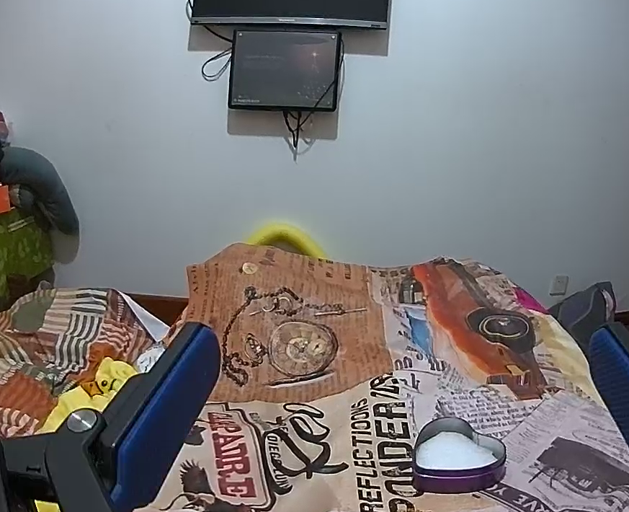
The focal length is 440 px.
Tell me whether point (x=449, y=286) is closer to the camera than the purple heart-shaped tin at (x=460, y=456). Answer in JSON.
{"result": false}
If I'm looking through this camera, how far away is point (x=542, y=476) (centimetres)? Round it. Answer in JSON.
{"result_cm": 38}
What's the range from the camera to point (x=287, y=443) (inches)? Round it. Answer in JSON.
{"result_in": 19}
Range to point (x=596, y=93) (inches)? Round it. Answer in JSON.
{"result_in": 59}
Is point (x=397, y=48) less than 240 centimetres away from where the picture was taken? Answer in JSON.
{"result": true}
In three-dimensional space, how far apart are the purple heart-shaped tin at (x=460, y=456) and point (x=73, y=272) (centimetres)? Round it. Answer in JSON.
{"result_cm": 180}
